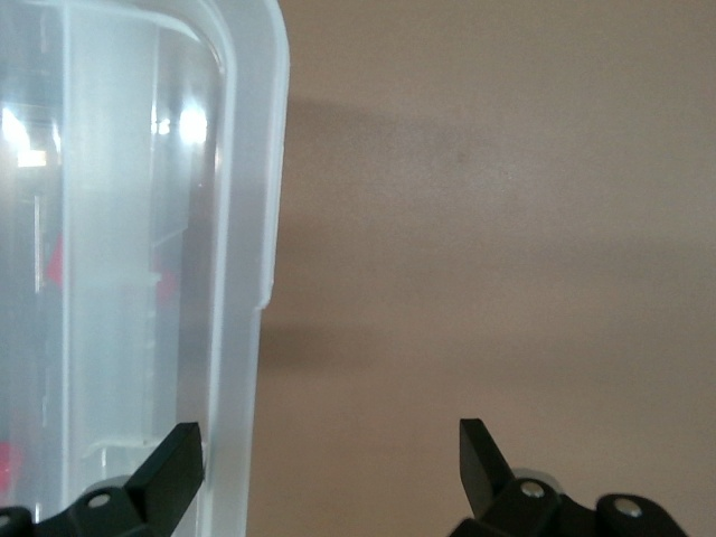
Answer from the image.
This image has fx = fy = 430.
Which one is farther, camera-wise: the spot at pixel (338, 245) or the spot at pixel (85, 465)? The spot at pixel (338, 245) is the more distant one.
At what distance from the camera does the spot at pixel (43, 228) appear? Close to 0.199m.
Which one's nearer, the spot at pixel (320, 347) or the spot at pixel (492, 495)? It looks like the spot at pixel (492, 495) is nearer.
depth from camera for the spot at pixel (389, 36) It's 0.290m away.
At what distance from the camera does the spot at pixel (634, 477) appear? The camera is 0.369m from the spot at pixel (634, 477).
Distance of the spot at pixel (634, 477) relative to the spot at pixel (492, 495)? Approximately 0.347m.
